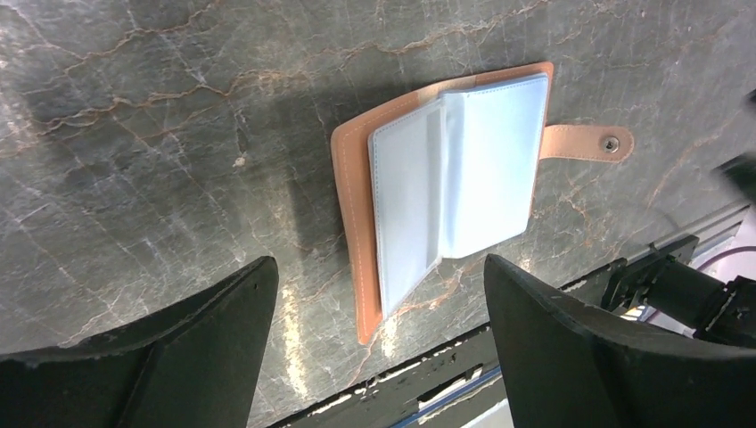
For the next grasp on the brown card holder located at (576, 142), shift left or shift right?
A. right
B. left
A
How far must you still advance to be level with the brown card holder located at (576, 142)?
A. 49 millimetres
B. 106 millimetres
B
